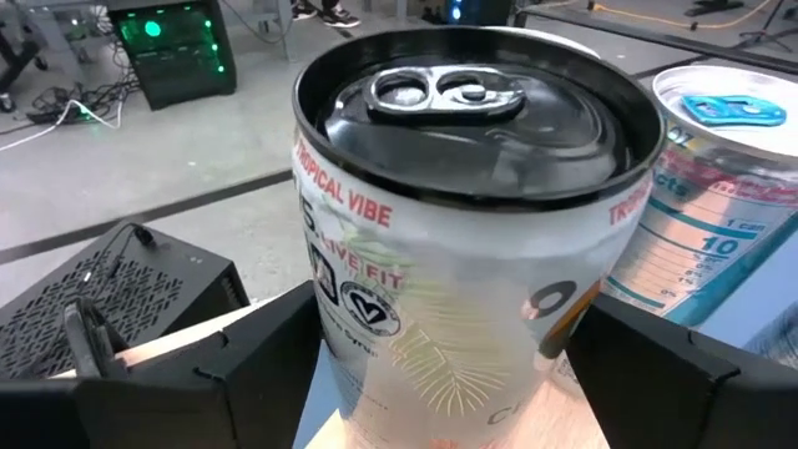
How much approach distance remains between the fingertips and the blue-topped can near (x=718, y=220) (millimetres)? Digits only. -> 15
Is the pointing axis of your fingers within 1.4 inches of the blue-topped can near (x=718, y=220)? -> nope
